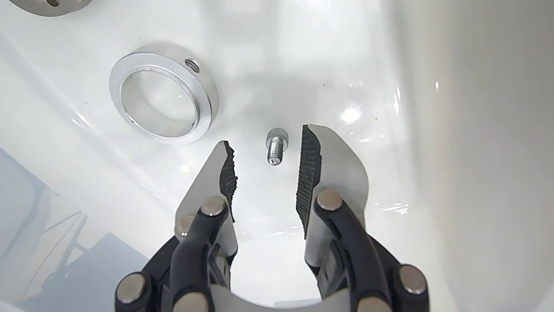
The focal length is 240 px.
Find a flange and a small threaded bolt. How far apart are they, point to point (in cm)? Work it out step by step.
Flange: at (162, 91), depth ≈ 12.7 cm
Small threaded bolt: at (276, 138), depth ≈ 13.4 cm
Difference across the image ≈ 6.4 cm
Depth difference = 13.4 − 12.7 = 0.7 cm
Distance = √(difference across the image² + depth difference²) = √(6.4² + 0.7²) = 6.4 cm
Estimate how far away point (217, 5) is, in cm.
9.9
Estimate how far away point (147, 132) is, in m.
0.126
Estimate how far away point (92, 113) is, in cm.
13.9
